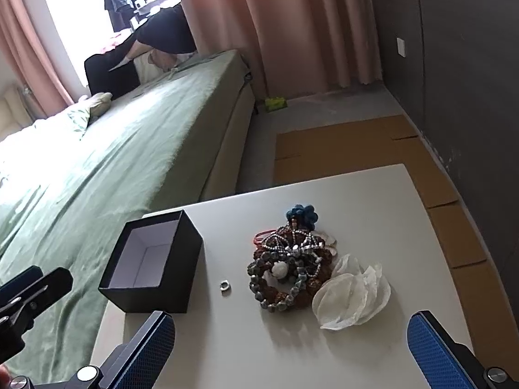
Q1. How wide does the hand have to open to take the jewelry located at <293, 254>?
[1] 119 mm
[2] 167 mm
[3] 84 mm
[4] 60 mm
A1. [3] 84 mm

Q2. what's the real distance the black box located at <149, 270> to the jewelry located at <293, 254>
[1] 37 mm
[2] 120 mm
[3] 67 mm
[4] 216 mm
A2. [4] 216 mm

